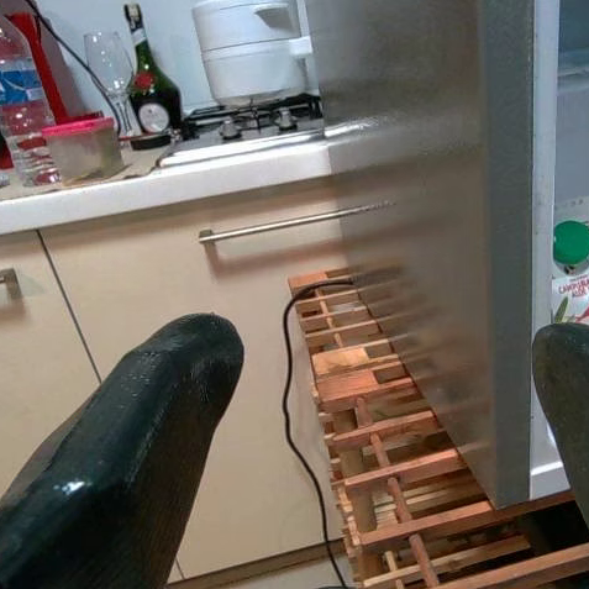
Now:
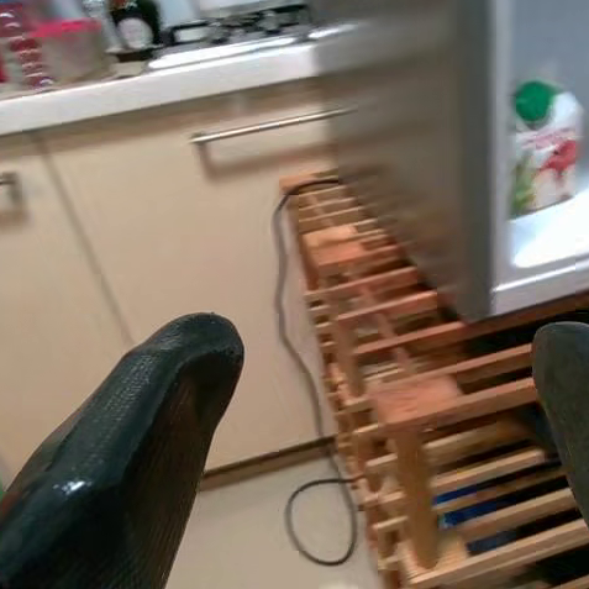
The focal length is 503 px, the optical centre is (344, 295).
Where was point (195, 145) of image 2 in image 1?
[202, 243]
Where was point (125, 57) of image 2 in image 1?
[140, 145]
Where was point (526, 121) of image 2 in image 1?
[563, 265]
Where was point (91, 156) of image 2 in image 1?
[94, 254]
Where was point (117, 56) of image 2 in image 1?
[132, 143]
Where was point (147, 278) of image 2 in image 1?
hidden
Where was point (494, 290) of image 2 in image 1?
[531, 473]
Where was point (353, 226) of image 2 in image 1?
[366, 349]
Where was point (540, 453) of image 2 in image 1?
out of view
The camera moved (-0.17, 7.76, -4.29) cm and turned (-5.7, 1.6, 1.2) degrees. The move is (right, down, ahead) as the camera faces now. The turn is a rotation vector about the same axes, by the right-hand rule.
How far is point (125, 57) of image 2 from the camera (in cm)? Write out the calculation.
In image 1: (140, 145)
Lens distortion: small
With the camera's turn undone = (140, 145) rotated by (5.7, -1.6, -1.2) degrees = (112, 91)
Shift in y = 91 - 57 = 34 px
Pixels from centre = 91 - 295 = -204 px
Depth = (focal length · move down - pixels from centre · move ahead) / shift = (503 · 7.76 - (-204) · (-4.29)) / 34 = (3903.28 - 875.16) / 34 = 3028.12 / 34 = 89.1 cm
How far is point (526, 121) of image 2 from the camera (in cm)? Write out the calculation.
In image 1: (563, 265)
Lens distortion: small
With the camera's turn undone = (563, 265) rotated by (5.7, -1.6, -1.2) degrees = (548, 211)
Shift in y = 211 - 121 = 90 px
Pixels from centre = 211 - 295 = -84 px
Depth = (focal length · move down - pixels from centre · move ahead) / shift = (503 · 7.76 - (-84) · (-4.29)) / 90 = (3903.28 - 360.36) / 90 = 3542.92 / 90 = 39.4 cm
